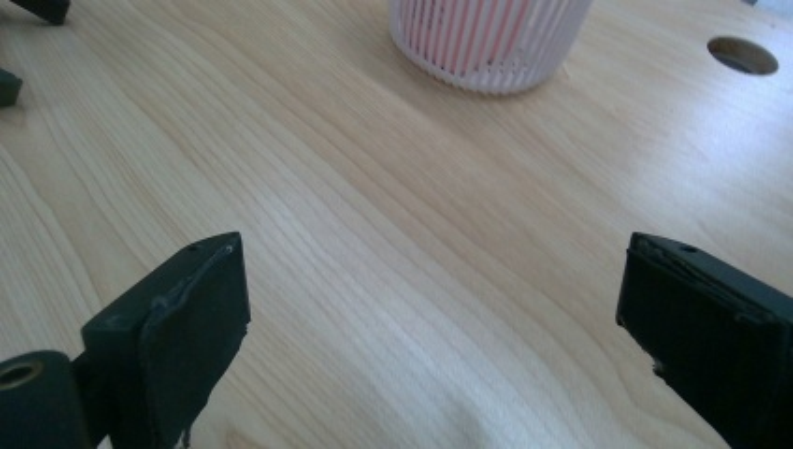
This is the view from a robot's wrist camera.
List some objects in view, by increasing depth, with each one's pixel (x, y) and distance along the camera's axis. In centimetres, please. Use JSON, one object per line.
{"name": "black plastic part", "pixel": [163, 347], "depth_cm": 6.9}
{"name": "black plastic part", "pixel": [715, 333], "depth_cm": 7.6}
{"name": "white plastic basket", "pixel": [477, 45], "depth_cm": 22.9}

